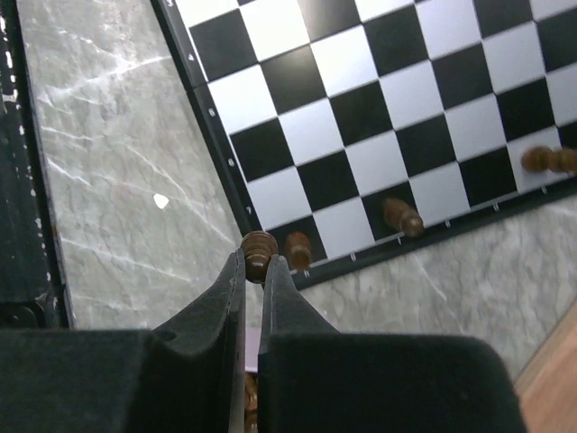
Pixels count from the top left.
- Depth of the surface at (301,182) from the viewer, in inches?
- around 9.5 in
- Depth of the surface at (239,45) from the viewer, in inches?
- around 8.8 in
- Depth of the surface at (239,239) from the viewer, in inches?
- around 10.4 in
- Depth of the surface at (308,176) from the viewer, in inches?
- around 9.5 in
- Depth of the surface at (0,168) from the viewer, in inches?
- around 9.7 in
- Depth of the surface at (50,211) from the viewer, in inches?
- around 10.1 in
